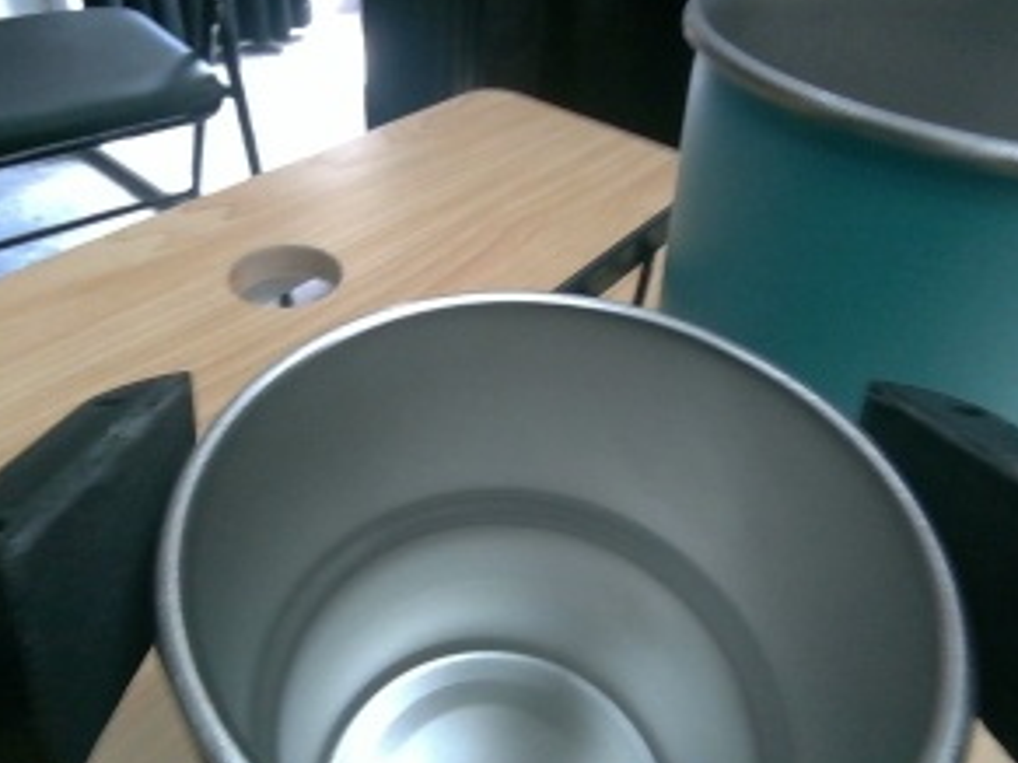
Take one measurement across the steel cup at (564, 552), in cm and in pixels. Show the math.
Physical size ≈ 6.8 cm
Endpoints: (162, 552), (939, 552)
Apparent size = 939 - 162 = 777 px
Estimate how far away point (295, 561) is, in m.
0.091
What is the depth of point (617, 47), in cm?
135.6
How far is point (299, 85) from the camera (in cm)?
203.8
